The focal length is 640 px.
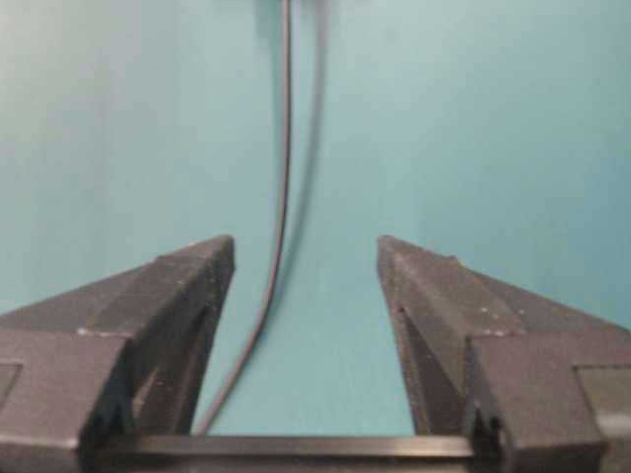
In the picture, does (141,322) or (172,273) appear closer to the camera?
(141,322)

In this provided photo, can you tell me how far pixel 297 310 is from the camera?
0.830ft

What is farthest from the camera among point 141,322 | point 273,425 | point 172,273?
point 273,425

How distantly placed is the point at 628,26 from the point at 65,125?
0.803ft

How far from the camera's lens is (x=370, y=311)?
251 millimetres

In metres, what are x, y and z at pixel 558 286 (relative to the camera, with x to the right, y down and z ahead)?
(0.094, 0.019, 0.250)

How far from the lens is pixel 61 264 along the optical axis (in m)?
0.262

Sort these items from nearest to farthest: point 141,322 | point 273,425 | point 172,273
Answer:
point 141,322, point 172,273, point 273,425

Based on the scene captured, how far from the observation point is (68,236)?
265 mm

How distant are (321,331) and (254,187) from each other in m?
0.065

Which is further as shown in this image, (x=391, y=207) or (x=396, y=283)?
(x=391, y=207)

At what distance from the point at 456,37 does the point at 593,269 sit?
0.371 feet

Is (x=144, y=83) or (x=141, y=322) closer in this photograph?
(x=141, y=322)

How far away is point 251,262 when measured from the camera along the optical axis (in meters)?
0.258

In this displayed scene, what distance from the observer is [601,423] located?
0.064 metres

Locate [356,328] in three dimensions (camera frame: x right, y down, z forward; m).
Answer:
(0.016, 0.036, 0.250)

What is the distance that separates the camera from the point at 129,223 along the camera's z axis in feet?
0.870

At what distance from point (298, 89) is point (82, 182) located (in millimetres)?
100

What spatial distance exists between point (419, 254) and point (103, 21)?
0.739ft

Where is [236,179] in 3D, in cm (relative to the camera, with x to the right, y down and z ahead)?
(-3.3, -2.4, 26.8)

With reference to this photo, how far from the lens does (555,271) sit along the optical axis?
0.252m

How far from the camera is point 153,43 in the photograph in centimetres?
28.6

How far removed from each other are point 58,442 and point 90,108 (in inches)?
9.58
